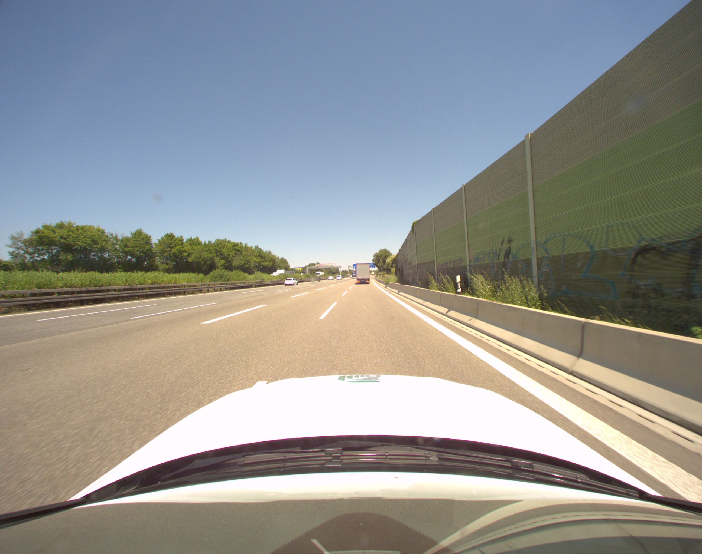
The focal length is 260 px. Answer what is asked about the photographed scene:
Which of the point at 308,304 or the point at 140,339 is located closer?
the point at 140,339

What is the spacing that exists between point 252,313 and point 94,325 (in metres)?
5.32

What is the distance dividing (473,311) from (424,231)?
10.5m

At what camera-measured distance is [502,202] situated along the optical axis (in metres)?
8.94

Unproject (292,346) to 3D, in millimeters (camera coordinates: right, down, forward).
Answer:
(-1458, 1620, 6024)

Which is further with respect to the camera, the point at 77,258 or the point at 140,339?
the point at 77,258

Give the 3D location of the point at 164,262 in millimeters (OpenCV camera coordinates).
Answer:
(-42424, -2783, 58158)

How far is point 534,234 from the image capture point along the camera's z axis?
747cm

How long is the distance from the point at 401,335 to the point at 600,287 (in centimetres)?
435

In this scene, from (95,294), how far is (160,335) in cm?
1583

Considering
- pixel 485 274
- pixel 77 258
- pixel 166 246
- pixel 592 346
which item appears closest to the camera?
pixel 592 346

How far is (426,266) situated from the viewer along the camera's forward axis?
56.5 ft

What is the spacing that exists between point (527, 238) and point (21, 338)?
1478cm

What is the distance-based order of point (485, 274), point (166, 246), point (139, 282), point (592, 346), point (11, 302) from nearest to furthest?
point (592, 346), point (485, 274), point (11, 302), point (139, 282), point (166, 246)

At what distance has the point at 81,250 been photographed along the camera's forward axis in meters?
39.5

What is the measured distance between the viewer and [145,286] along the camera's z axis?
21.2m

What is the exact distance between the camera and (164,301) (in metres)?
20.0

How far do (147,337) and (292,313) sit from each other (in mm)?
5179

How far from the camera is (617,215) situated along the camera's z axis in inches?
202

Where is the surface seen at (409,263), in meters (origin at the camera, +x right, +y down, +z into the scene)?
(5.18, -1.17, 25.39)

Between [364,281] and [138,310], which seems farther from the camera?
[364,281]

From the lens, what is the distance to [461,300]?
881 cm

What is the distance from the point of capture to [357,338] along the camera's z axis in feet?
21.5
